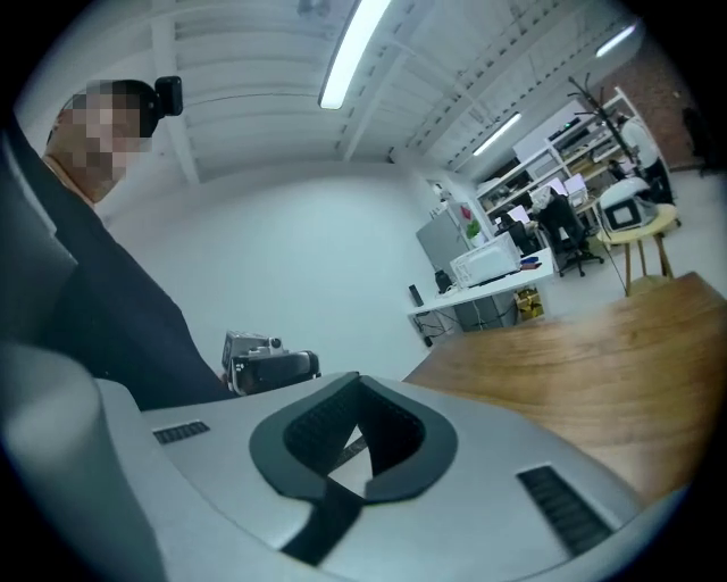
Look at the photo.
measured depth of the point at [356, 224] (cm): 166.9
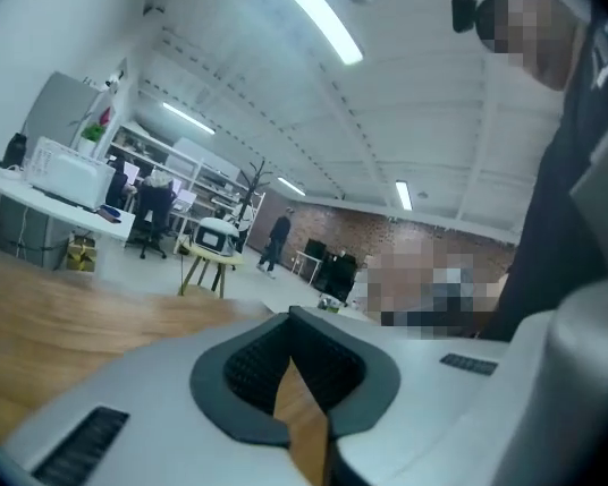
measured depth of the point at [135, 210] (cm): 183.5
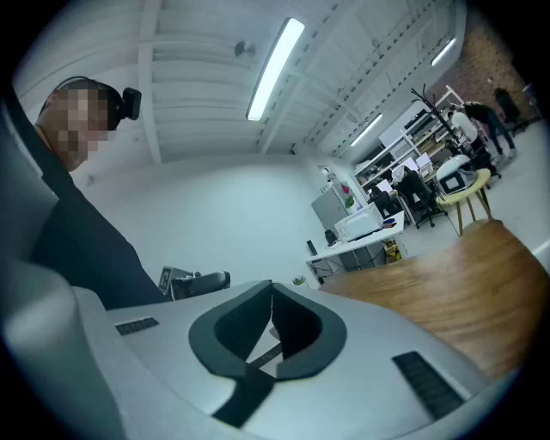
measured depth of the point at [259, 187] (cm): 190.3
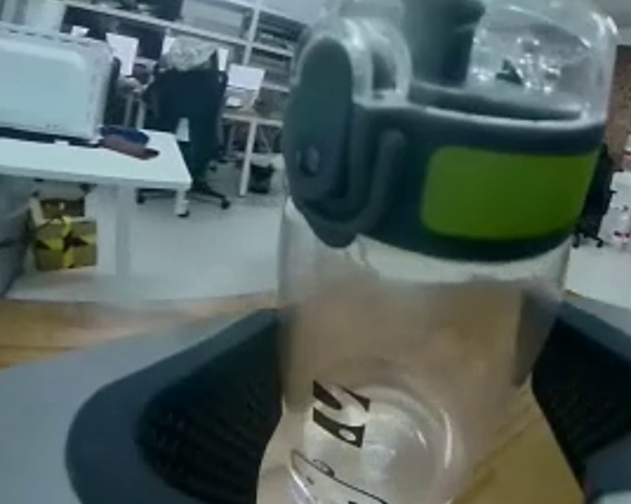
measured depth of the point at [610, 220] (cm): 326.1
